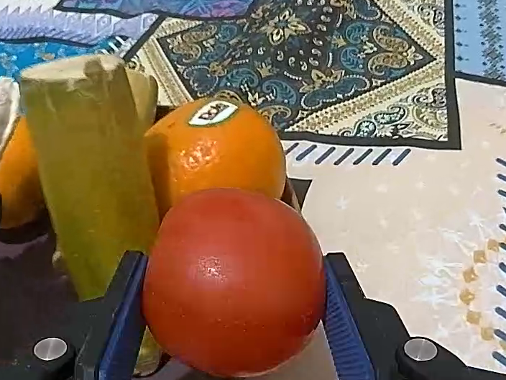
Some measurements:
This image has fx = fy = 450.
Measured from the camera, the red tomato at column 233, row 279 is 92 mm away.
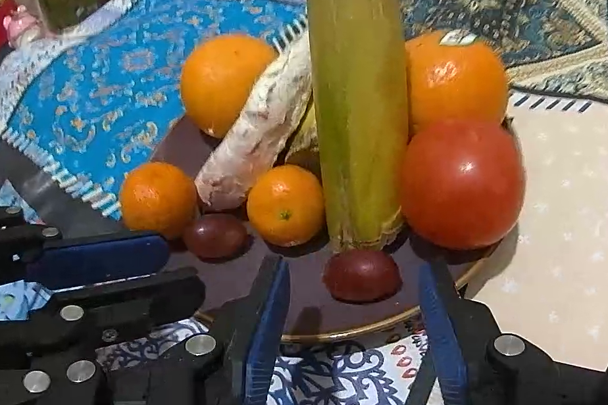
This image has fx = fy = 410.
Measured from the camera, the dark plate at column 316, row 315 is 148 mm away.
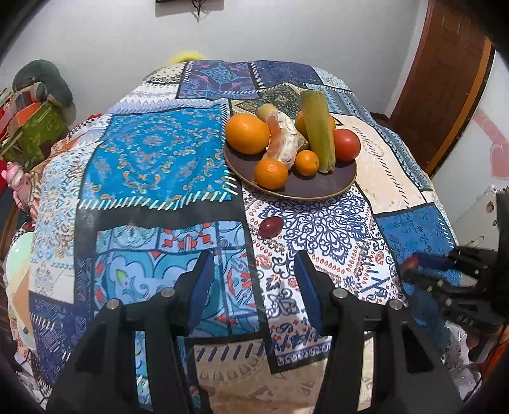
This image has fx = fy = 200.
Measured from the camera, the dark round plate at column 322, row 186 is 246 mm away.
